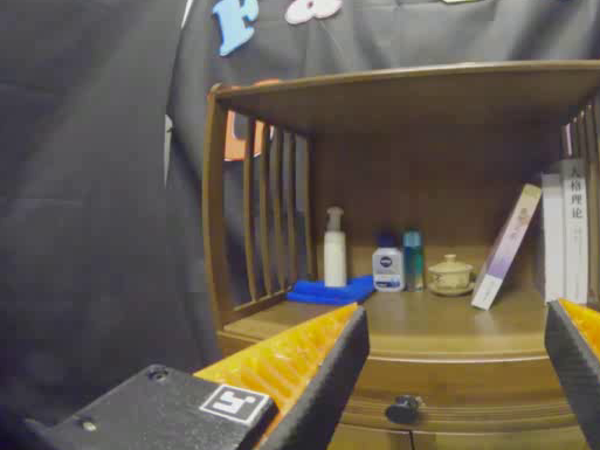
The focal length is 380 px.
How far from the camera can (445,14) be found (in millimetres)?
961

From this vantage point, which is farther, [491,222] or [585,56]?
[585,56]

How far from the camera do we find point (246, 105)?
0.551 meters

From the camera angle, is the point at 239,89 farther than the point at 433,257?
No

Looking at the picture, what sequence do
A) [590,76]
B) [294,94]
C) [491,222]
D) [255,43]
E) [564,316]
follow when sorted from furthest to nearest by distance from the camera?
1. [255,43]
2. [491,222]
3. [294,94]
4. [590,76]
5. [564,316]

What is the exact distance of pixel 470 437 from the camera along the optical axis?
359 mm

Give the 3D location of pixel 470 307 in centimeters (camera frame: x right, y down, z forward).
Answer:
(26.2, 16.4, 55.6)

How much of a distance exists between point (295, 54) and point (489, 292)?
1.074 metres

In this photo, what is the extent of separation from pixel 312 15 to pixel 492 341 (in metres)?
1.270

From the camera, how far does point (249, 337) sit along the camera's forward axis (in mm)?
513

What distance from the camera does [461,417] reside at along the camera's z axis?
0.373m

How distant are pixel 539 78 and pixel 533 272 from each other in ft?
1.431

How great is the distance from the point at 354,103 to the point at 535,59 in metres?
0.784

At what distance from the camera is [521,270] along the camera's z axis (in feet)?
2.094

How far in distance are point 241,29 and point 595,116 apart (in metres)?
1.299

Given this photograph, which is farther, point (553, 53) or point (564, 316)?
point (553, 53)

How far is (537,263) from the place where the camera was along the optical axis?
1.837 ft

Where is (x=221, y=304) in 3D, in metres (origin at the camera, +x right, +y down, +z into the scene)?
(-0.122, 0.132, 0.530)

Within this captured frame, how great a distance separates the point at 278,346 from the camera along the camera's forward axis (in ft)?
0.419

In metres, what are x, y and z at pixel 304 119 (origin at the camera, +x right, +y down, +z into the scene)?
(0.002, -0.204, 0.633)

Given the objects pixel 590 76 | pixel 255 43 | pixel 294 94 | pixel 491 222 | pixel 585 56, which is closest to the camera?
pixel 590 76

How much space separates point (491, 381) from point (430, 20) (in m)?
1.165

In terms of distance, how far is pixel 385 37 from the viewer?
1.049m
